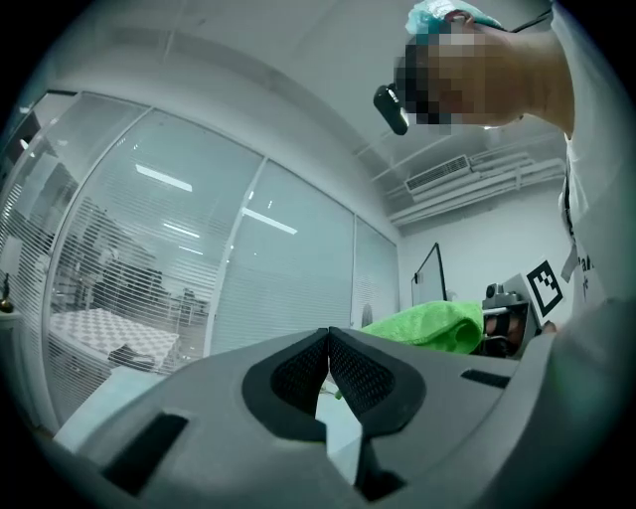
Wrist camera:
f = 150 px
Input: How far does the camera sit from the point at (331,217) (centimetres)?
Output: Roughly 138.9cm.
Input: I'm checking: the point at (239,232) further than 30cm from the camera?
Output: Yes.
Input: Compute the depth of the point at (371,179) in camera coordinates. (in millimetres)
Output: Roughly 2091mm.
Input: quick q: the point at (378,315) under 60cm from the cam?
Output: No.
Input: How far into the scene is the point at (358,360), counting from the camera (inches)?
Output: Roughly 2.9in.
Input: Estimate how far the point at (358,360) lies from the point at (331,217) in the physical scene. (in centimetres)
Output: Roughly 137.8cm.
